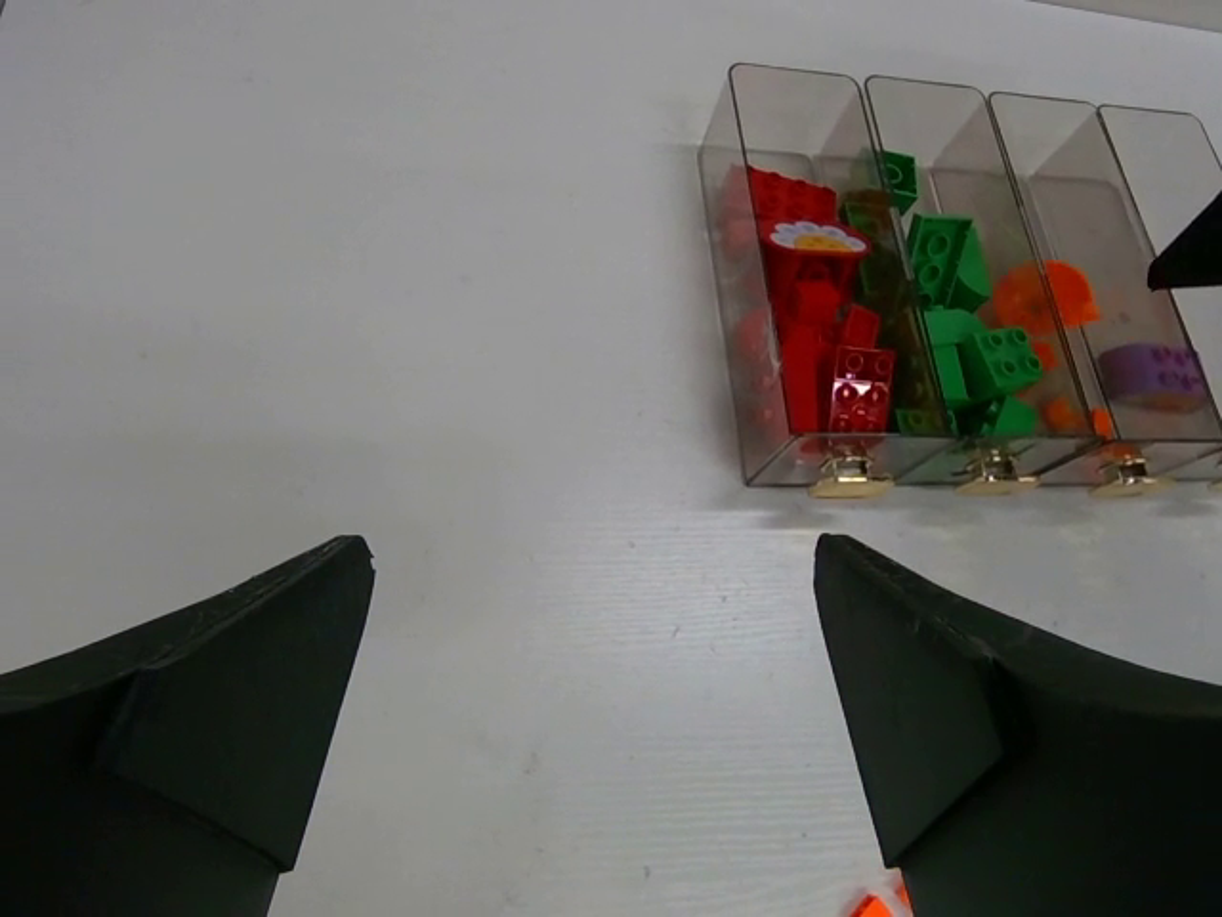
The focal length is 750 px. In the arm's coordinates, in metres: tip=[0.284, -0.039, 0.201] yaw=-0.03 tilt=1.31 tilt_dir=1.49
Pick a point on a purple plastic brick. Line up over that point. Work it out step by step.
Purple plastic brick: pixel (1156, 377)
Going straight down, the gripper lands at: (520, 685)
Offset right in the image: about 0.360 m
Offset up in the image: about 0.179 m
Image right, in the arm's axes = (cos(yaw), sin(yaw)) = (cos(-0.03), sin(-0.03)) = (1.000, -0.030)
Image up, in the arm's axes = (-sin(yaw), cos(yaw)) = (0.030, 1.000)
Move = offset right * image right + offset up * image up = 0.360 * (1.000, -0.030) + 0.179 * (0.030, 1.000) = (0.365, 0.168) m
Target = tip + move = (0.284, -0.039) + (0.365, 0.168) = (0.649, 0.129) m
Length of the move = sqrt(0.365^2 + 0.168^2) = 0.402 m
Lined up before the move (within 0.02 m)? 0.402 >= 0.02, so no
